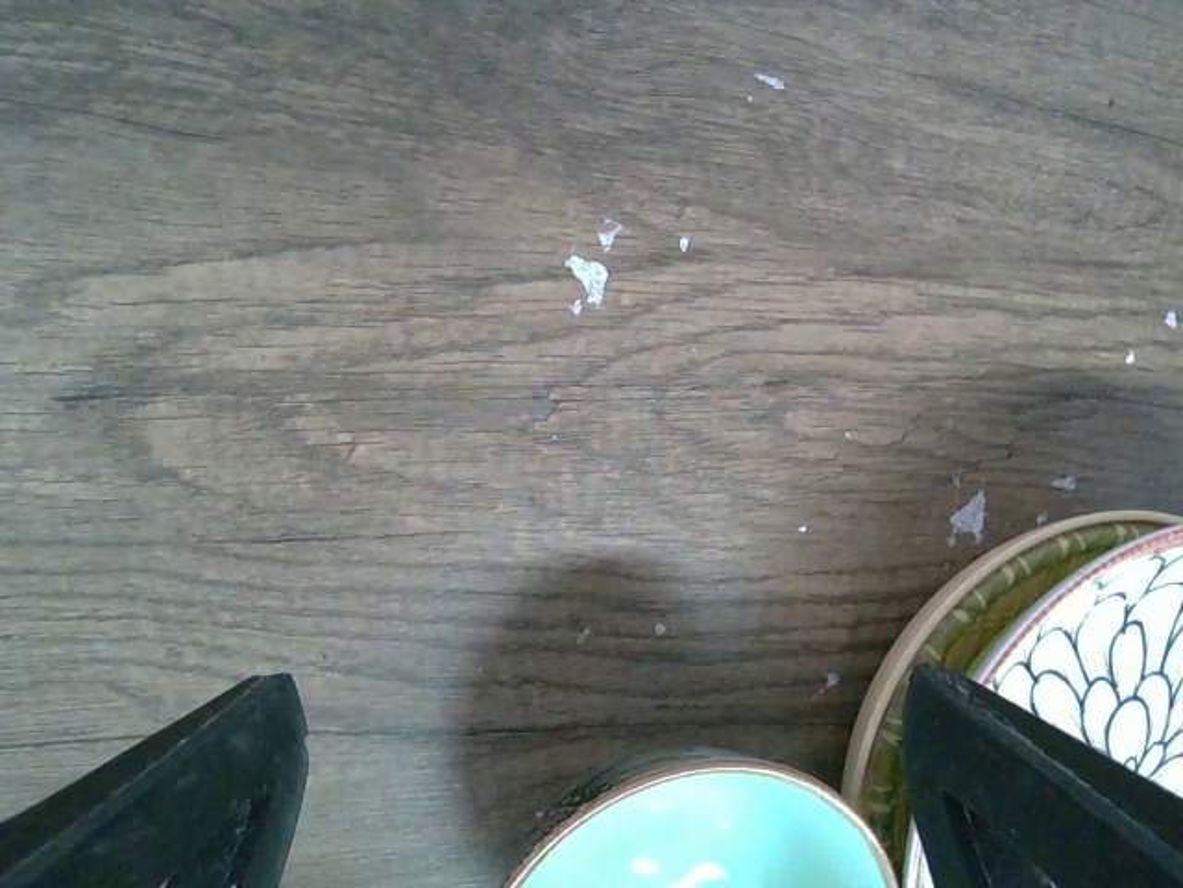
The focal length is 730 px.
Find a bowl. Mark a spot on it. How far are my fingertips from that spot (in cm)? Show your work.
Where the fingertips would meet: pixel (603, 714), depth ≈ 9.5 cm
Bowl: pixel (692, 818), depth ≈ 21.4 cm
Ahead = object depth - fingertip depth = 21.4 - 9.5 = 11.9 cm
Right of the fingertips ≈ 2.7 cm
Down from the fingertips ≈ 7.5 cm
Total distance = sqrt(ahead^2 + right^2 + down^2) = sqrt(11.9^2 + 2.7^2 + 7.5^2) = 14.3 cm
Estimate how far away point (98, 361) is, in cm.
19.7
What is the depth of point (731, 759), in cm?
18.4
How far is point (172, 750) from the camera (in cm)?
7.0
